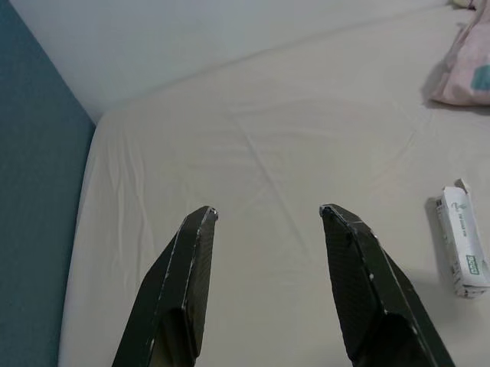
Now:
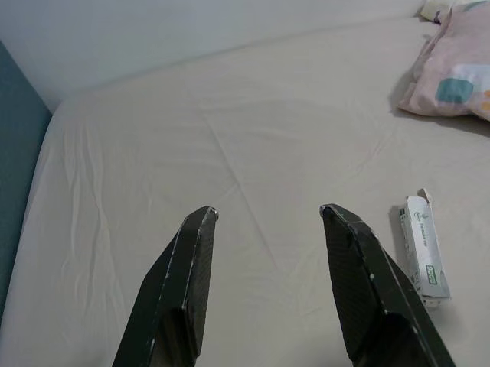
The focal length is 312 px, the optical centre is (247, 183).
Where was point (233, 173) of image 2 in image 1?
[266, 173]
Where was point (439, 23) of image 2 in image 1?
[474, 9]
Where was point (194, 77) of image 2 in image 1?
[224, 83]
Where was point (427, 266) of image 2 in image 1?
[468, 256]
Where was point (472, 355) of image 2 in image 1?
out of view
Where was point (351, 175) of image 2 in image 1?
[384, 169]
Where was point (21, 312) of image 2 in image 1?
[79, 305]
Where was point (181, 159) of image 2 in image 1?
[215, 161]
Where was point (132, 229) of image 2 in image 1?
[172, 229]
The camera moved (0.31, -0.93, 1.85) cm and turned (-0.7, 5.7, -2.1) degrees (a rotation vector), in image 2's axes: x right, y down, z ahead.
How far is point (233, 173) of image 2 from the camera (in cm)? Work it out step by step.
Same point in image 1: (266, 173)
Lens distortion: small
With the camera's turn undone = (266, 173) rotated by (0.7, -5.7, 2.1) degrees = (235, 169)
Disparity in y = 169 - 173 = -4 px, too small to triangulate
Estimated depth ~ 55.6 cm
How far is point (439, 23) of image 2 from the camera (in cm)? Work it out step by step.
Same point in image 1: (474, 9)
Lens distortion: small
With the camera's turn undone = (474, 9) rotated by (0.7, -5.7, 2.1) degrees = (437, 23)
Disparity in x = 437 - 439 = -2 px, too small to triangulate
Estimated depth ~ 87.2 cm
